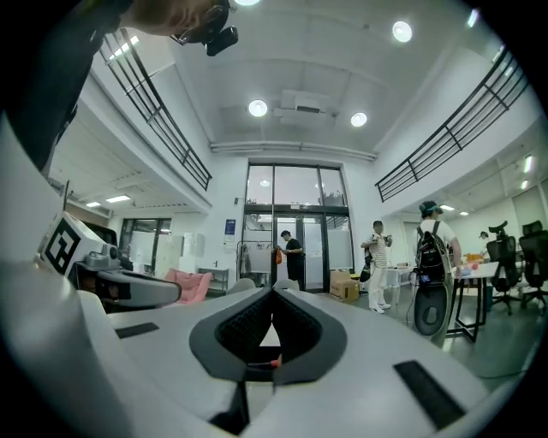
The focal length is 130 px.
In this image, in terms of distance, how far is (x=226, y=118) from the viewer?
11.546 feet

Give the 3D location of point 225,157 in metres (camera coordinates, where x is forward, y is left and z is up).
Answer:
(4.130, 1.706, 2.300)

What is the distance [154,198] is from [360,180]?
22.507ft

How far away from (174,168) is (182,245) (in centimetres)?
203.7

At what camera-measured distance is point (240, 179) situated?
3.97 m

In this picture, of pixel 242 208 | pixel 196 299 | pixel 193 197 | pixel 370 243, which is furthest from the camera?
pixel 242 208

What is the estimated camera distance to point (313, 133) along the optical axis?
4.04 metres

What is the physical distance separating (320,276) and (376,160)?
15.821 ft

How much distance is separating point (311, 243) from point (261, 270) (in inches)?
67.65

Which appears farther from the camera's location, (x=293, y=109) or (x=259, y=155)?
(x=259, y=155)

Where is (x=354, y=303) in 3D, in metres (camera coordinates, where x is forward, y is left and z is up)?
(2.536, -1.958, -1.949)

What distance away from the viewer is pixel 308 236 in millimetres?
3956

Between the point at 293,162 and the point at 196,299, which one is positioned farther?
the point at 293,162

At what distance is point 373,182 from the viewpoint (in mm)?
4136

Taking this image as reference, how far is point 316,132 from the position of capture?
399.7 cm

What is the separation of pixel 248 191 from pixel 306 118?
9.816ft

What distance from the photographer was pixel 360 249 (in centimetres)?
357.0

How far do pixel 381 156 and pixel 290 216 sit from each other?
4.16m

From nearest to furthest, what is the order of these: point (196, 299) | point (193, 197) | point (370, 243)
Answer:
point (196, 299) < point (370, 243) < point (193, 197)

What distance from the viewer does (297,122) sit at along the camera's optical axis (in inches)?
136.71

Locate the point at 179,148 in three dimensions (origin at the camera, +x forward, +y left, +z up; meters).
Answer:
(2.349, 2.181, 1.721)

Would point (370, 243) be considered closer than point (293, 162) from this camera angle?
Yes

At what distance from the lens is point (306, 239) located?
393.2 cm
